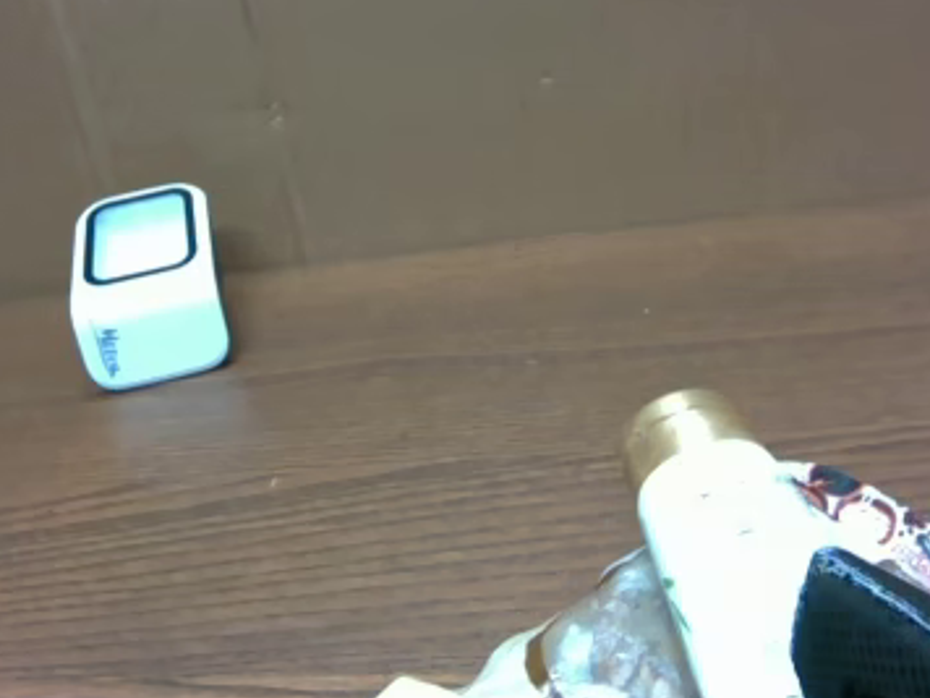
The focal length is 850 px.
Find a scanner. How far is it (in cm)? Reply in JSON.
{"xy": [152, 288], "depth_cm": 51.1}
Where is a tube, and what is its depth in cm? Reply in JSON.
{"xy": [732, 563], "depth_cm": 24.7}
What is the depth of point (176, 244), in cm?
53.9
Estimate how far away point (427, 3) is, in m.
0.562
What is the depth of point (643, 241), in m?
0.590
